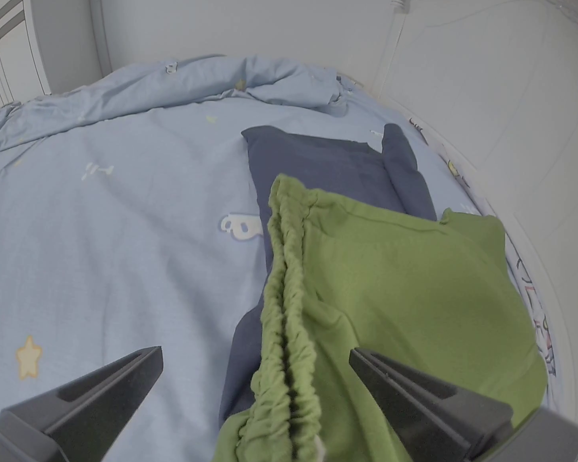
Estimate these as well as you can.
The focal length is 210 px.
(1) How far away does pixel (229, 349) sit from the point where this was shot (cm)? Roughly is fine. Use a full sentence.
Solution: Pixel (229, 349) is at a depth of 12 centimetres.
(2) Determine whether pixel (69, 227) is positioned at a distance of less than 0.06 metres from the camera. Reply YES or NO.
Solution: NO
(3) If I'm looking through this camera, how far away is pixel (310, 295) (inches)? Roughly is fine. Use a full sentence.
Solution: In this image, the depth of pixel (310, 295) is roughly 6 inches.
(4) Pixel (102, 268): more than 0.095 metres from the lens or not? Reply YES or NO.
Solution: YES
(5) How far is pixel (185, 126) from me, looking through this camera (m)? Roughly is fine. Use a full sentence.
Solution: Seen from the camera, pixel (185, 126) lies at a depth of 0.31 metres.
